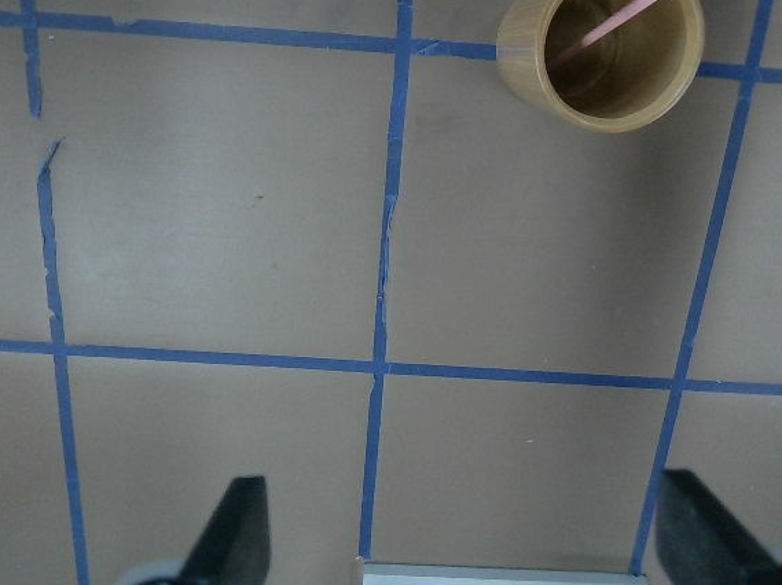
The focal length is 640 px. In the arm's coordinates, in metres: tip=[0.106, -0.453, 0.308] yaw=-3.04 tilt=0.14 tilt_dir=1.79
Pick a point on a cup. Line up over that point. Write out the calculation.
Cup: pixel (620, 84)
Spot straight below the gripper: (420, 229)
Offset right in the picture ≈ 0.122 m
Offset up in the picture ≈ 0.098 m
Picture right, in the arm's axes = (cos(yaw), sin(yaw)) = (cos(-3.04), sin(-3.04)) = (-0.995, -0.101)
Picture up, in the arm's axes = (-sin(yaw), cos(yaw)) = (0.101, -0.995)
Move = offset right × picture right + offset up × picture up = 0.122 × (-0.995, -0.101) + 0.098 × (0.101, -0.995) = (-0.111, -0.110) m
Target = tip + move = (0.106, -0.453) + (-0.111, -0.110) = (-0.005, -0.563) m
Length of the move = √((-0.111)² + (-0.110)²) = 0.156 m
Lined up already (within 0.02 m)? 0.156 ≥ 0.02, so no
